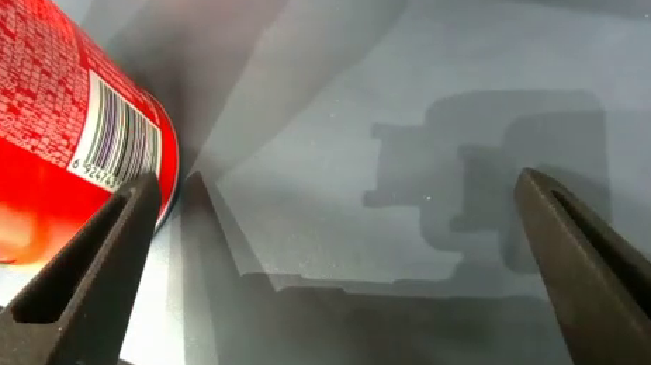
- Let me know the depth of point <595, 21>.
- 12.7 cm
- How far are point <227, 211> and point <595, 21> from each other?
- 11.1 cm
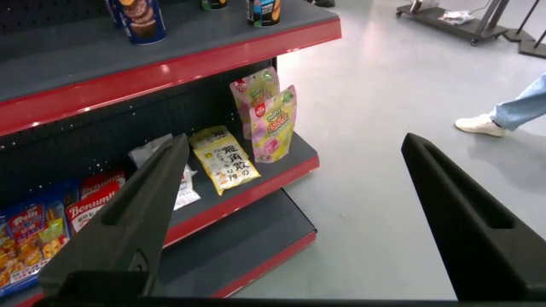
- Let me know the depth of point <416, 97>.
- 193.0 cm
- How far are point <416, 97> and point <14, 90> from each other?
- 207.1 cm
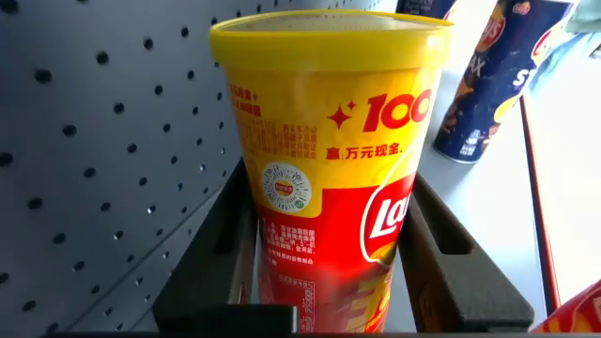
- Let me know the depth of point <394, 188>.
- 8.3 cm
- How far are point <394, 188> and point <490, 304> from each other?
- 3.4 cm
